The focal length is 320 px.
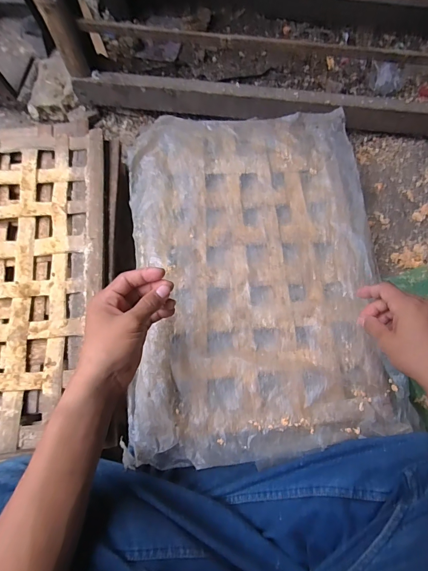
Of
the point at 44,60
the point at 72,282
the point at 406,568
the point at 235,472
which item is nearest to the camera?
the point at 406,568

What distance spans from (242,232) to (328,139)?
0.24 metres

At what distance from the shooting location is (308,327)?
480 millimetres

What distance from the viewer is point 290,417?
42.2cm

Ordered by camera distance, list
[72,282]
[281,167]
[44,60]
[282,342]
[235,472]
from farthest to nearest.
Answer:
[44,60]
[281,167]
[72,282]
[282,342]
[235,472]

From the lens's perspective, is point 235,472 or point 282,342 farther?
point 282,342

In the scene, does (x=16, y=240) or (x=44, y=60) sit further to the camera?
(x=44, y=60)

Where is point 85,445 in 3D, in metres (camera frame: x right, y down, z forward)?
(-0.123, 0.155, 0.307)

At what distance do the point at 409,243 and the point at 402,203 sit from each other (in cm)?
9.3

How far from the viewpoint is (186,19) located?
861 millimetres

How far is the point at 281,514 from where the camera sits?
0.37 metres

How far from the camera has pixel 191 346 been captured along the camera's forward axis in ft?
1.57

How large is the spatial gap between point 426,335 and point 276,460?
0.821 feet

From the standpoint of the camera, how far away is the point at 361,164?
2.368 ft

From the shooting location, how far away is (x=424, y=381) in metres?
0.30

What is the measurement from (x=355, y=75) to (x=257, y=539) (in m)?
1.01

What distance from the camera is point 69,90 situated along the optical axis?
0.79m

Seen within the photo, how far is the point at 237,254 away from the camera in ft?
1.78

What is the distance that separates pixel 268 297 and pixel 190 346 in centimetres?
14.4

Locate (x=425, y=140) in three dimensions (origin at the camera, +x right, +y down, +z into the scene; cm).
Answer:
(48.2, -32.4, 74.3)

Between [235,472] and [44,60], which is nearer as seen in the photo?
[235,472]

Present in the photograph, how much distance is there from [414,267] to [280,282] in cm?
30.2

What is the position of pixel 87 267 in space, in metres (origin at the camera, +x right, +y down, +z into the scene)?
(-0.199, -0.025, 0.541)
